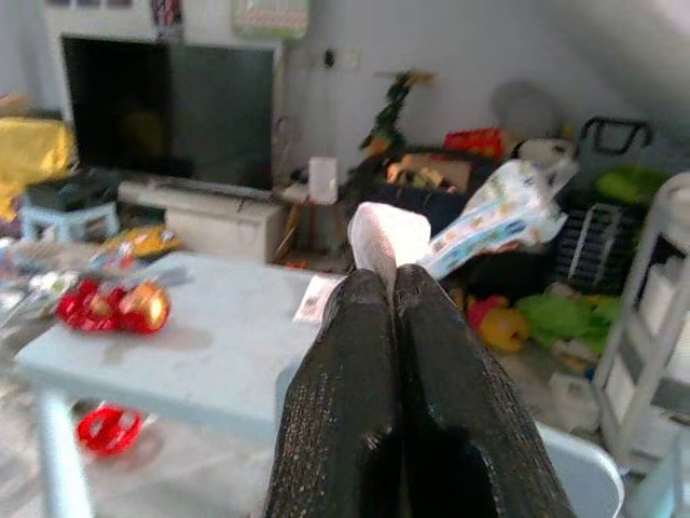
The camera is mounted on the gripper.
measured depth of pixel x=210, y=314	36 in
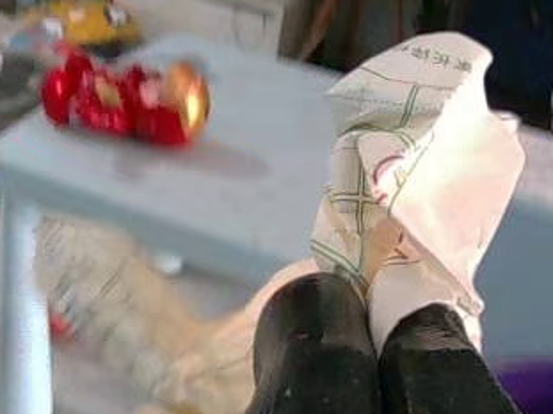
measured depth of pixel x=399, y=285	4 in
